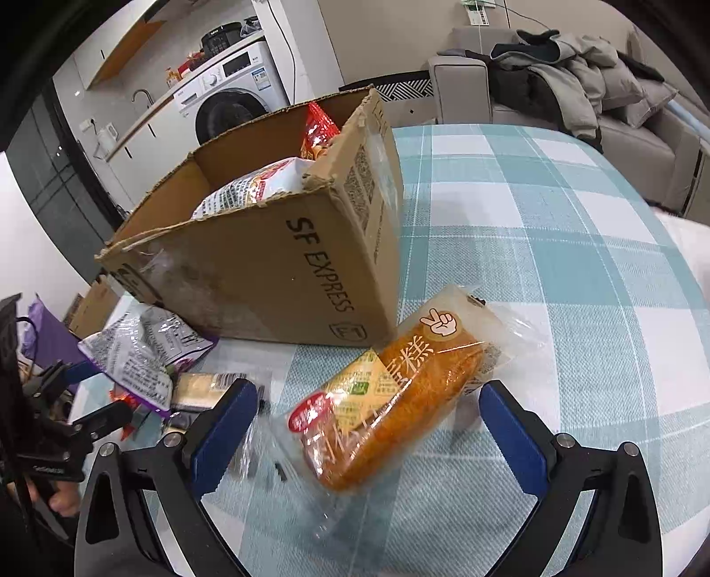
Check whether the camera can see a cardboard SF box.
Yes.
